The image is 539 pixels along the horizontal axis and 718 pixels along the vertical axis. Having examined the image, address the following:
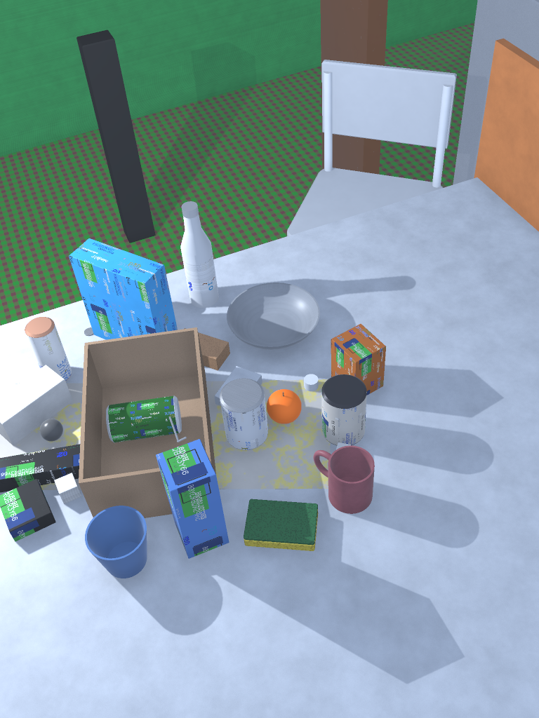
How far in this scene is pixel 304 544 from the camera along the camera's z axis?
117.0 cm

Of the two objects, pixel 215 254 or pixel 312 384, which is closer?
pixel 312 384

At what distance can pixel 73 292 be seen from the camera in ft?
9.946

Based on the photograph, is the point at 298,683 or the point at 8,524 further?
the point at 8,524

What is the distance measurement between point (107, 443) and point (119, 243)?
2018 mm

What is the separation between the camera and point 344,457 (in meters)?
1.227

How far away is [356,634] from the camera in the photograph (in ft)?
3.571

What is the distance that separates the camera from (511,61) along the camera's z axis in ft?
5.179

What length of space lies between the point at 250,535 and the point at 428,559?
271 millimetres

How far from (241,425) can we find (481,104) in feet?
5.555

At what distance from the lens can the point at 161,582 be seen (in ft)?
3.812

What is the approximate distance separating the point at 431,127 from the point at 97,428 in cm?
163.5

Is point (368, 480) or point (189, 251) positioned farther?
point (189, 251)

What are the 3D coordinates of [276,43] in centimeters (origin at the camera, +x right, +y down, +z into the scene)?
(3.8, -165.0, 400.8)

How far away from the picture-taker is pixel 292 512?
1.203 metres

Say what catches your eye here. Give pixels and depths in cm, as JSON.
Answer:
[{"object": "mug", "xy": [348, 470], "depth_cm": 125.4}]

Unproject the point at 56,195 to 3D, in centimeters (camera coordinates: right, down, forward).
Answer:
(-97.2, -74.8, 350.6)

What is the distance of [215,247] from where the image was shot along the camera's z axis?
317.3 cm
